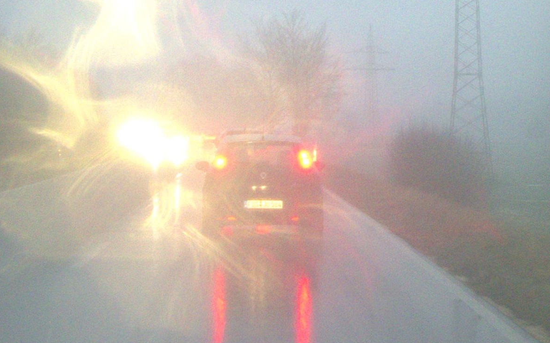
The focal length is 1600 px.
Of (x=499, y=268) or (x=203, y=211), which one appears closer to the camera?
(x=499, y=268)

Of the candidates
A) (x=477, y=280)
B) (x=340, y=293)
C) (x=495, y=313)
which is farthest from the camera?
(x=340, y=293)

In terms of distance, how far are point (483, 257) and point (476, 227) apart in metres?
3.85

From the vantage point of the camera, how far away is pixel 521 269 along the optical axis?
16.1 meters

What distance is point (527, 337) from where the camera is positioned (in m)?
11.9

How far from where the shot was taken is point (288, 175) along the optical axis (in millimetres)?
20717

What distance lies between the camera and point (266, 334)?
2077 cm

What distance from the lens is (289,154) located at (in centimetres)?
2080

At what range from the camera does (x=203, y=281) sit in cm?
2076

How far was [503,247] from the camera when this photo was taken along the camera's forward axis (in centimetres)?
1914

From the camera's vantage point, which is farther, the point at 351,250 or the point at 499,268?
the point at 351,250

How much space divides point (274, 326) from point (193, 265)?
133 cm

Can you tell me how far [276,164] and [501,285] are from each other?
19.9 feet

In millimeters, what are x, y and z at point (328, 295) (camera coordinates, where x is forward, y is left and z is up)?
(20931, -703, -1614)

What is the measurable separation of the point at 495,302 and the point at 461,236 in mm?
7535

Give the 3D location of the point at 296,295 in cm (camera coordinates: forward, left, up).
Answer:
(2077, -28, -160)

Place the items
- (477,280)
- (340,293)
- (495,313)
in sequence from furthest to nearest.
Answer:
(340,293) > (477,280) > (495,313)

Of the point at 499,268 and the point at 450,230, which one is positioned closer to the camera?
the point at 499,268

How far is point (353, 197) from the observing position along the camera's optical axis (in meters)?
20.9

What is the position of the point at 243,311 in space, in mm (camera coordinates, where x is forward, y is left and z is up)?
(20760, 409, -1807)

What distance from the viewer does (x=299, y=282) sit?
20.8 m

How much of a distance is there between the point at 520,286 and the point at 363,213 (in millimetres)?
5764

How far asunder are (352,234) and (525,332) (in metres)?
8.80
